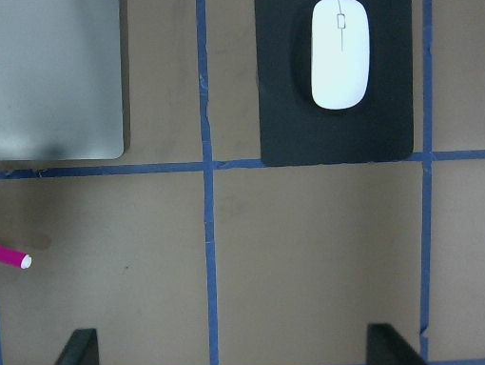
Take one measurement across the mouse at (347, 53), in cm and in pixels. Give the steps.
Actual size ≈ 5.9 cm
Edge pixels: (311, 53), (369, 53)
Apparent size = 369 - 311 = 58 px
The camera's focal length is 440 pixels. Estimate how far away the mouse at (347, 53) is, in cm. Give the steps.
Depth = focal length * actual size / apparent size = 440 * 5.9 / 58 = 44.8 cm
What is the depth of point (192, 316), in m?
0.499
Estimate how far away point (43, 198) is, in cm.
48.4
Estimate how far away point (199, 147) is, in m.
0.478
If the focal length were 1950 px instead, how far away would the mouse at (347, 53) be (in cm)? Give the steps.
Depth = focal length * actual size / apparent size = 1950 * 5.9 / 58 = 198.4 cm
